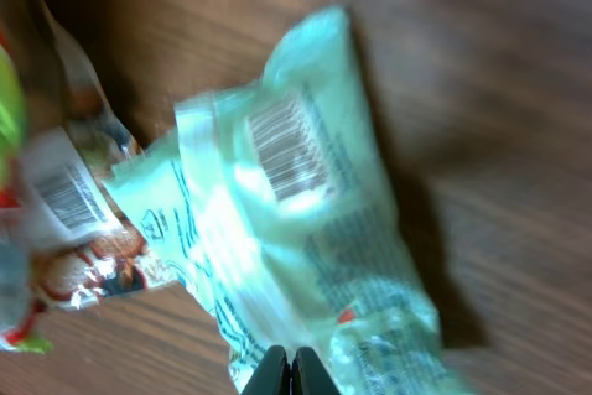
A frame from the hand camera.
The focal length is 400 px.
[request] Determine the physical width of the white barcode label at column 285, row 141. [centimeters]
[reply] Roughly 1.5 cm.
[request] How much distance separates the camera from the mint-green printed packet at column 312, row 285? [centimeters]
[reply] Close to 10.3 cm.
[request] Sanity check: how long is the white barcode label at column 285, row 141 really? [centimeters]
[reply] Around 2.2 cm long.
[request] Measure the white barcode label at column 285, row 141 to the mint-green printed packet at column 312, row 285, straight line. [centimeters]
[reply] Best guess: 3.7 cm.
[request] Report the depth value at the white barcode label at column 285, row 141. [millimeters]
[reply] Its depth is about 95 mm.
